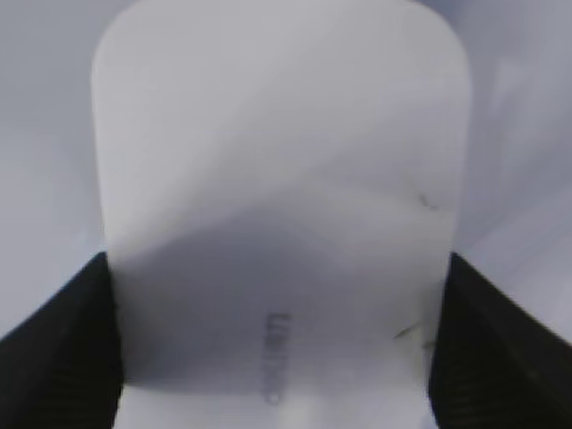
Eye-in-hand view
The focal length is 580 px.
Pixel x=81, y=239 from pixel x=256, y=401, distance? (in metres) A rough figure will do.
about 0.05 metres
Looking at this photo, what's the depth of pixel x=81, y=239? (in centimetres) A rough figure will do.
about 13 centimetres
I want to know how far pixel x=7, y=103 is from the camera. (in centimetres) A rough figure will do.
about 11 centimetres
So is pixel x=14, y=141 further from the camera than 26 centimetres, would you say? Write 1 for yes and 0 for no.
0
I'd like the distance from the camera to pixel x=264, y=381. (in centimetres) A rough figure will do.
about 12 centimetres
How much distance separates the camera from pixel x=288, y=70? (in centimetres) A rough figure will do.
about 9 centimetres
